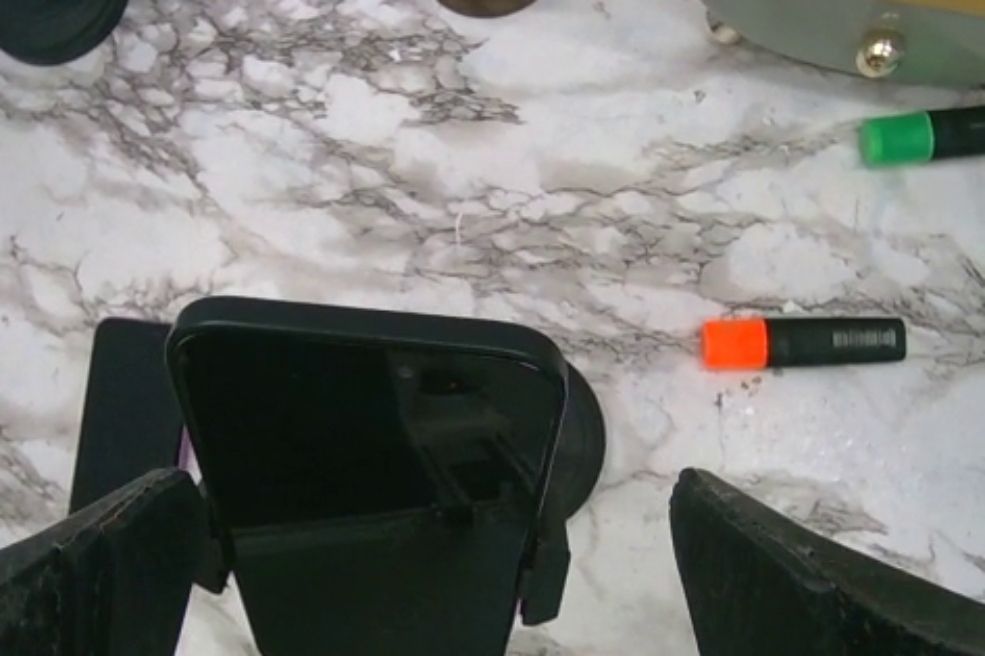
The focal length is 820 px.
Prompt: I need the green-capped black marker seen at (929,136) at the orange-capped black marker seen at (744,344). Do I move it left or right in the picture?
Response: left

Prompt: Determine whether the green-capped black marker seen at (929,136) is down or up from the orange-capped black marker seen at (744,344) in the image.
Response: up

